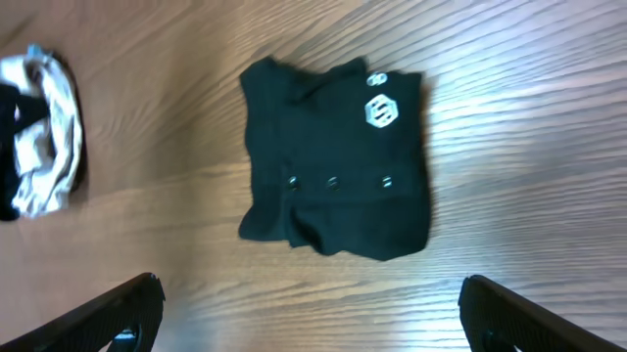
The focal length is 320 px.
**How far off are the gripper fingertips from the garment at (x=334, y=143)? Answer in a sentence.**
The garment at (x=334, y=143) lies roughly 175mm from the fingertips.

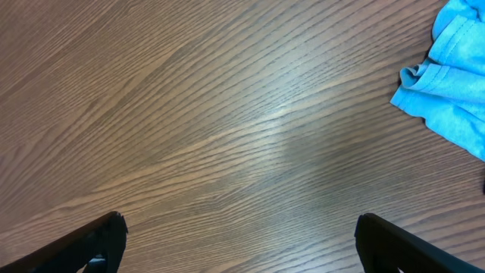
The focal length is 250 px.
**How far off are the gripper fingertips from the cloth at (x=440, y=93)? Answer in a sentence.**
The cloth at (x=440, y=93) lies roughly 224mm from the fingertips.

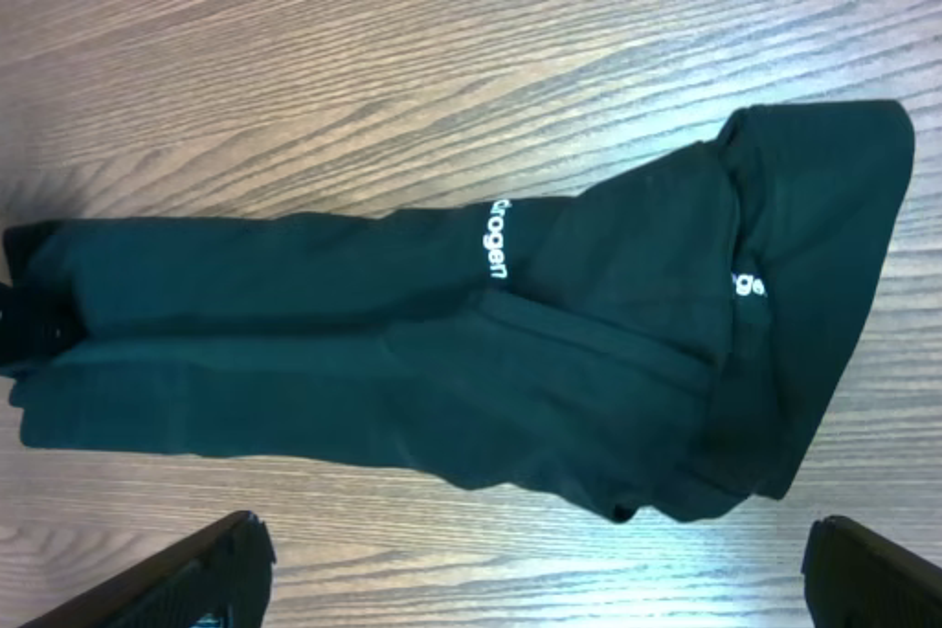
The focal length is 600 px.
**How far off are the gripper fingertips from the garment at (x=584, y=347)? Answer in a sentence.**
The garment at (x=584, y=347) lies roughly 194mm from the fingertips.

